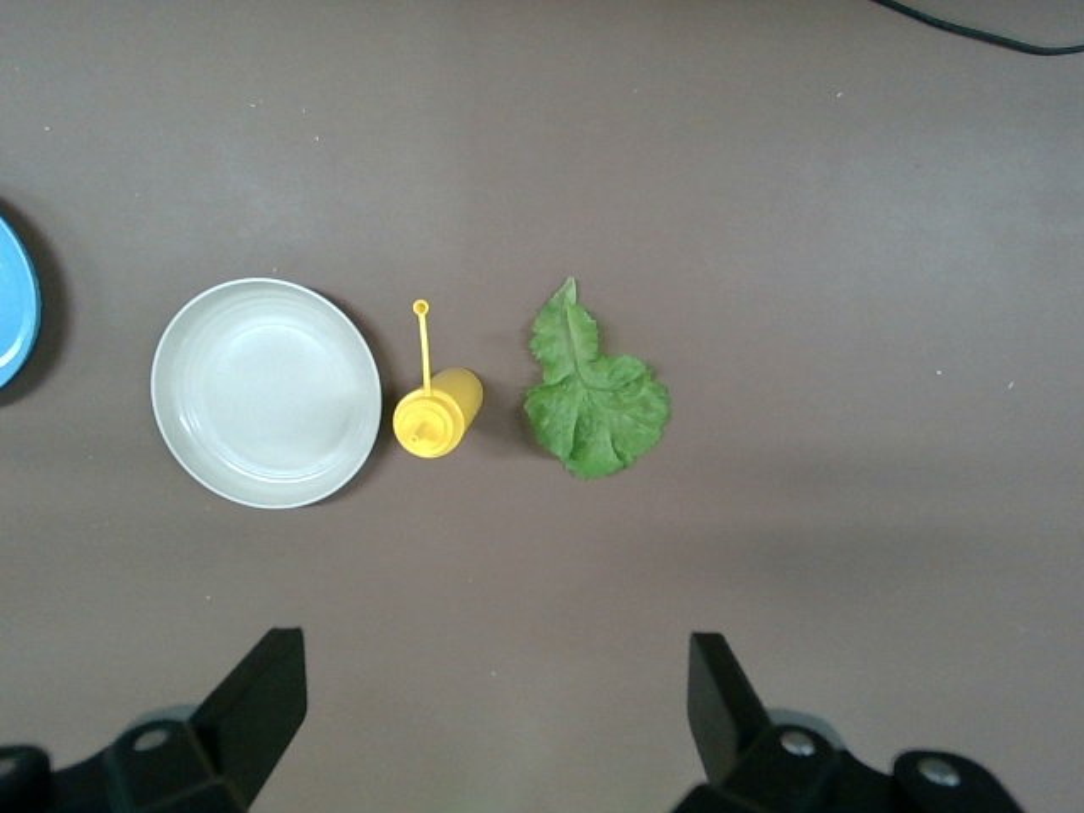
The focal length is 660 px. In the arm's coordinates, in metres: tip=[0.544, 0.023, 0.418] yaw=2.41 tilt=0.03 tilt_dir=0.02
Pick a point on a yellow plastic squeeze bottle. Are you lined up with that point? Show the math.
Yellow plastic squeeze bottle: pixel (431, 422)
Where the gripper would land: (539, 415)
Offset right in the picture: about -0.067 m
Offset up in the picture: about 0.015 m
Picture right, in the arm's axes = (cos(yaw), sin(yaw)) = (cos(2.41), sin(2.41)) = (-0.744, 0.668)
Picture up, in the arm's axes = (-sin(yaw), cos(yaw)) = (-0.668, -0.744)
Move = offset right * picture right + offset up * picture up = -0.067 * (-0.744, 0.668) + 0.015 * (-0.668, -0.744) = (0.040, -0.056) m
New position = tip + move = (0.544, 0.023) + (0.040, -0.056) = (0.584, -0.033) m
Distance to move = sqrt(0.040^2 + (-0.056)^2) = 0.069 m
Lined up (within 0.02 m)? 0.069 >= 0.02, so no
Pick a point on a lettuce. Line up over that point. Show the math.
Lettuce: pixel (600, 407)
Where the gripper would land: (539, 415)
Offset right in the picture: about 0.052 m
Offset up in the picture: about 0.005 m
Picture right, in the arm's axes = (cos(yaw), sin(yaw)) = (cos(2.41), sin(2.41)) = (-0.744, 0.668)
Picture up, in the arm's axes = (-sin(yaw), cos(yaw)) = (-0.668, -0.744)
Move = offset right * picture right + offset up * picture up = 0.052 * (-0.744, 0.668) + 0.005 * (-0.668, -0.744) = (-0.042, 0.031) m
New position = tip + move = (0.544, 0.023) + (-0.042, 0.031) = (0.502, 0.054) m
Distance to move = sqrt((-0.042)^2 + 0.031^2) = 0.052 m
Already lined up (within 0.02 m)? 0.052 >= 0.02, so no
